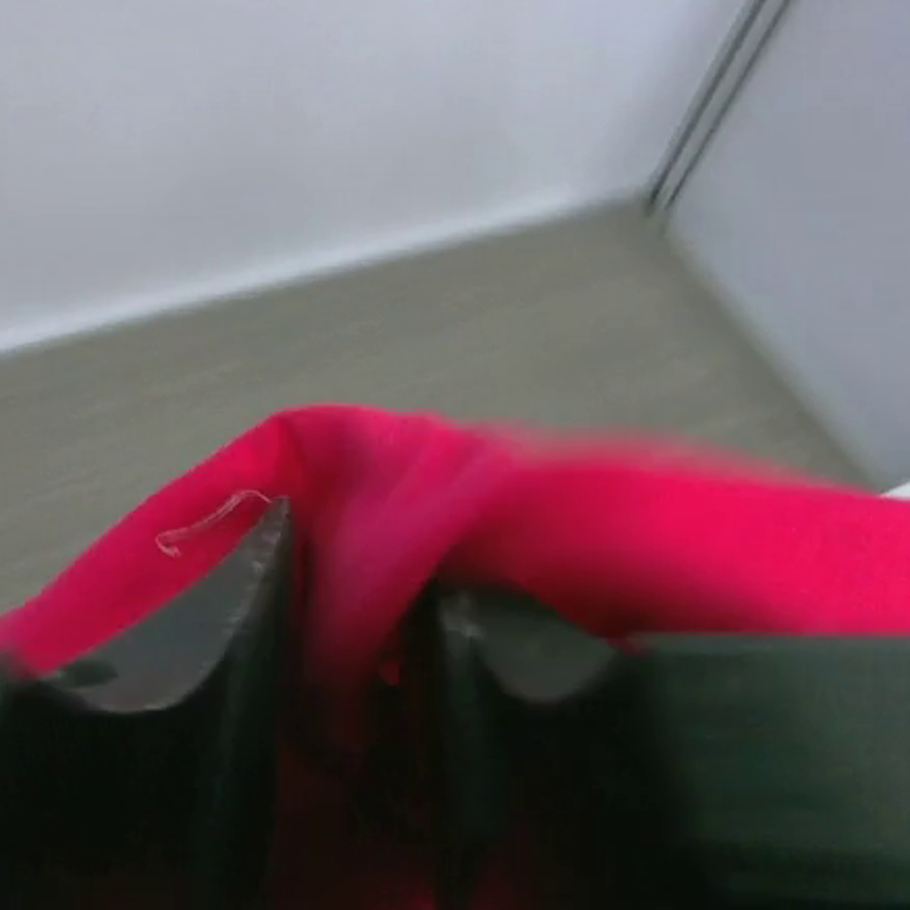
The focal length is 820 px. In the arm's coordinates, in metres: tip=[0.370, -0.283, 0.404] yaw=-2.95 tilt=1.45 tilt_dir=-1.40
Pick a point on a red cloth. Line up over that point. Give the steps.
Red cloth: pixel (638, 537)
Where the gripper would land: (287, 806)
Gap right in the picture ≈ 0.032 m
Gap up in the picture ≈ -0.022 m, after correcting for the viewing angle (in raw pixels, the point is above the landing spot)
Picture right, in the arm's axes = (cos(yaw), sin(yaw)) = (cos(-2.95), sin(-2.95)) = (-0.982, -0.190)
Picture up, in the arm's axes = (-sin(yaw), cos(yaw)) = (0.190, -0.982)
Move = gap right · picture right + gap up · picture up = 0.032 · (-0.982, -0.190) + (-0.022) · (0.190, -0.982) = (-0.036, 0.016) m
New position = tip + move = (0.370, -0.283) + (-0.036, 0.016) = (0.334, -0.267) m
Length of the move = √((-0.036)² + 0.016²) = 0.039 m
Lined up before moving (within 0.02 m)? 0.039 ≥ 0.02, so no
